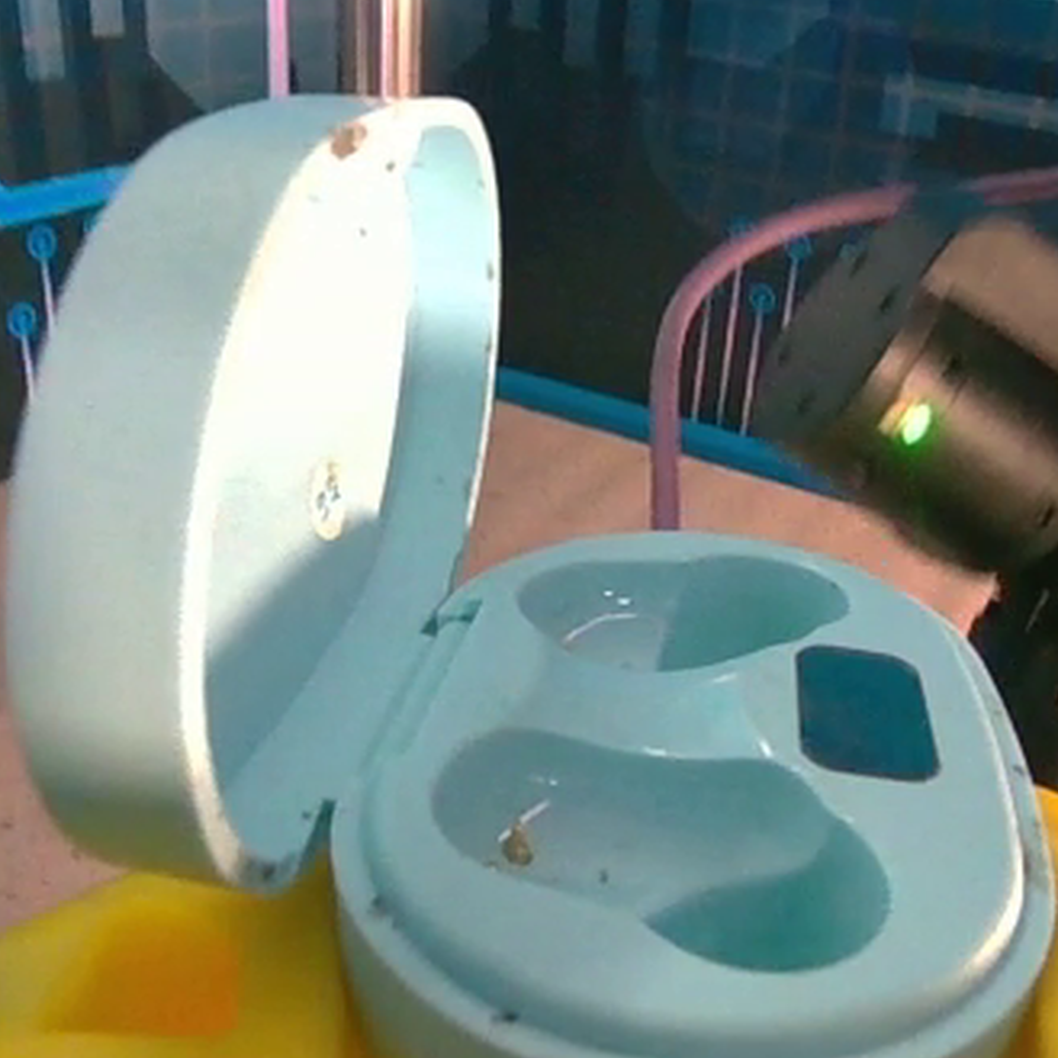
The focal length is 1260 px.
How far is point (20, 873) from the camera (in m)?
0.437
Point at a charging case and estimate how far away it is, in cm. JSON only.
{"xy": [670, 811], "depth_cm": 7.3}
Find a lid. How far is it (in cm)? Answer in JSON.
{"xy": [258, 500], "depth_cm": 7.9}
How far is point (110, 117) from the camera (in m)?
0.694
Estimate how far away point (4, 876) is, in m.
0.435
